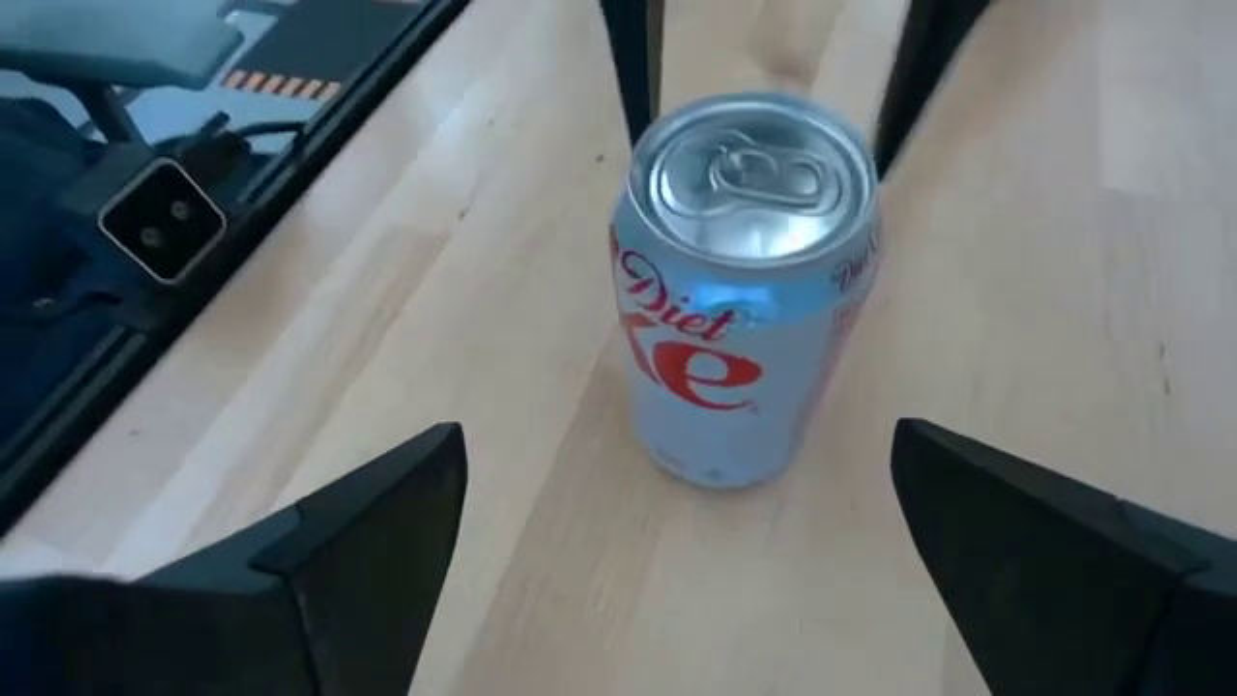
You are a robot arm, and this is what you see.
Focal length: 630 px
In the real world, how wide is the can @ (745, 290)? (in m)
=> 0.056 m.
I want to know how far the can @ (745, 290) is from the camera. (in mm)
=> 130 mm.
